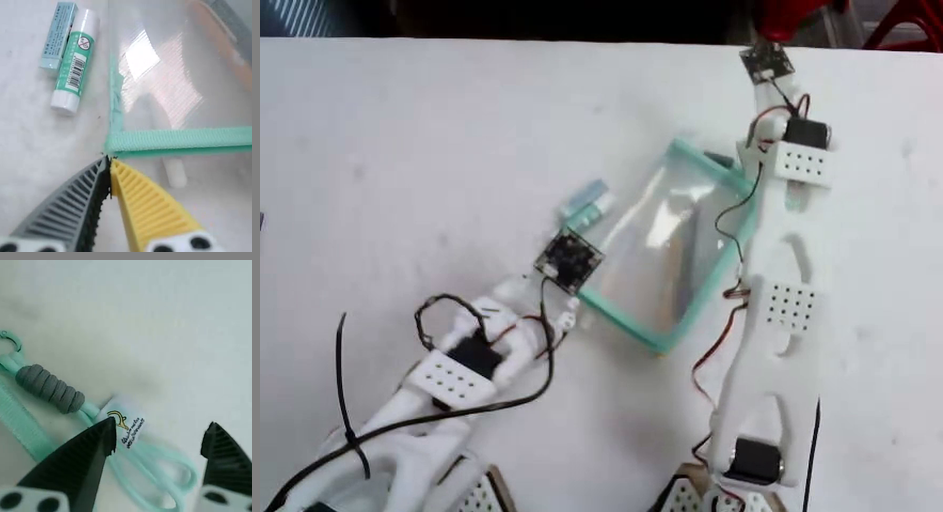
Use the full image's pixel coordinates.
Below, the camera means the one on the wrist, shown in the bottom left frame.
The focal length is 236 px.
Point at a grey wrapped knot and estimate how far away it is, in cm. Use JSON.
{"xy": [49, 386], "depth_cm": 15.4}
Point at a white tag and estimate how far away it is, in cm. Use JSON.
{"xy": [127, 423], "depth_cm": 16.7}
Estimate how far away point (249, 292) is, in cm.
18.7
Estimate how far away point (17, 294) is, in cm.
15.4
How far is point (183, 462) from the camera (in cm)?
17.5
